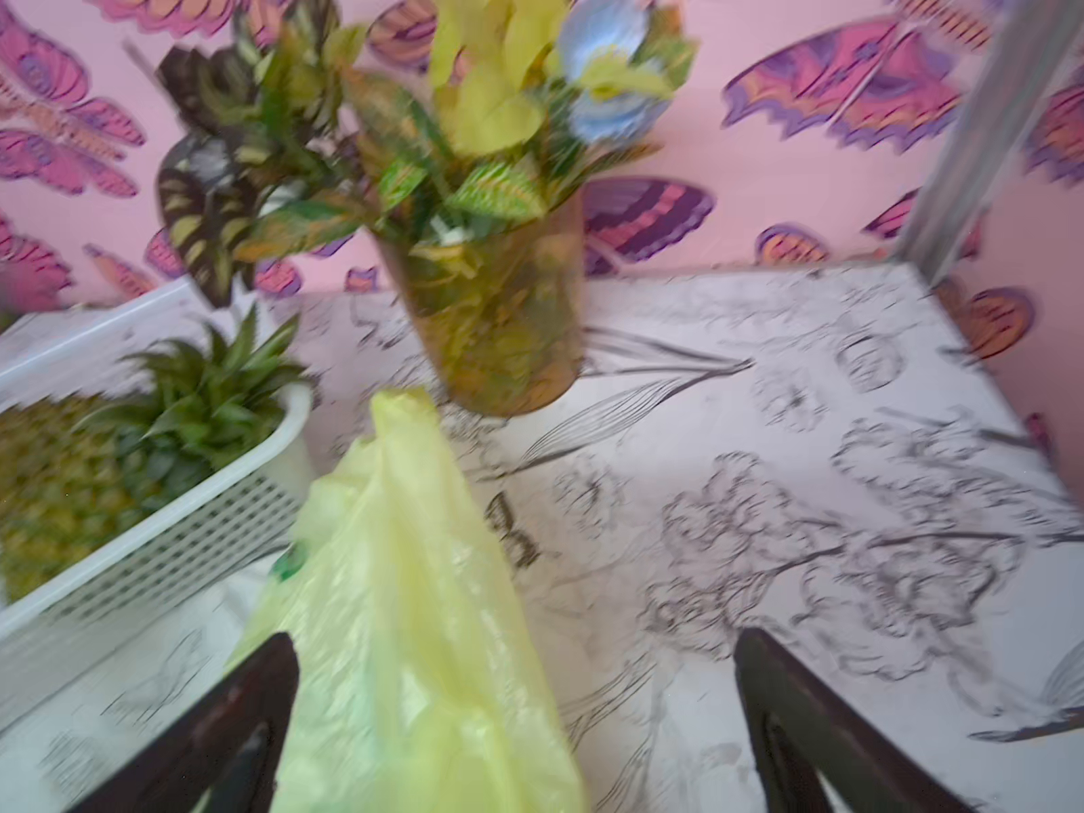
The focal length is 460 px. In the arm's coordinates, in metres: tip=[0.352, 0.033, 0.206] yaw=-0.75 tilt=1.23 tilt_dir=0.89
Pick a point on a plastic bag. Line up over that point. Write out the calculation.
Plastic bag: at (425, 713)
Spot straight below the gripper: (583, 781)
Offset right in the image ≈ -0.067 m
Offset up in the image ≈ 0.018 m
Image right, in the arm's axes = (cos(yaw), sin(yaw)) = (cos(-0.75), sin(-0.75)) = (0.732, -0.682)
Image up, in the arm's axes = (-sin(yaw), cos(yaw)) = (0.682, 0.732)
Move = offset right × image right + offset up × image up = -0.067 × (0.732, -0.682) + 0.018 × (0.682, 0.732) = (-0.037, 0.059) m
Goal = tip + move = (0.352, 0.033) + (-0.037, 0.059) = (0.315, 0.092) m
Length of the move = √((-0.037)² + 0.059²) = 0.070 m
Lined up before the move (within 0.02 m)? 0.070 ≥ 0.02, so no
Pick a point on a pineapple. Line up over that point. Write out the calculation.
Pineapple: at (63, 469)
Spot straight below the gripper: (583, 781)
Offset right in the image ≈ -0.296 m
Offset up in the image ≈ 0.130 m
Image right, in the arm's axes = (cos(yaw), sin(yaw)) = (cos(-0.75), sin(-0.75)) = (0.732, -0.682)
Image up, in the arm's axes = (-sin(yaw), cos(yaw)) = (0.682, 0.732)
Move = offset right × image right + offset up × image up = -0.296 × (0.732, -0.682) + 0.130 × (0.682, 0.732) = (-0.128, 0.297) m
Goal = tip + move = (0.352, 0.033) + (-0.128, 0.297) = (0.224, 0.330) m
Length of the move = √((-0.128)² + 0.297²) = 0.323 m
Lined up before the move (within 0.02 m)? 0.323 ≥ 0.02, so no
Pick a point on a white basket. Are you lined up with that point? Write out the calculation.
White basket: at (13, 639)
Spot straight below the gripper: (583, 781)
Offset right in the image ≈ -0.309 m
Offset up in the image ≈ 0.053 m
Image right, in the arm's axes = (cos(yaw), sin(yaw)) = (cos(-0.75), sin(-0.75)) = (0.732, -0.682)
Image up, in the arm's axes = (-sin(yaw), cos(yaw)) = (0.682, 0.732)
Move = offset right × image right + offset up × image up = -0.309 × (0.732, -0.682) + 0.053 × (0.682, 0.732) = (-0.190, 0.250) m
Goal = tip + move = (0.352, 0.033) + (-0.190, 0.250) = (0.162, 0.283) m
Length of the move = √((-0.190)² + 0.250²) = 0.314 m
Lined up (within 0.02 m)? 0.314 ≥ 0.02, so no
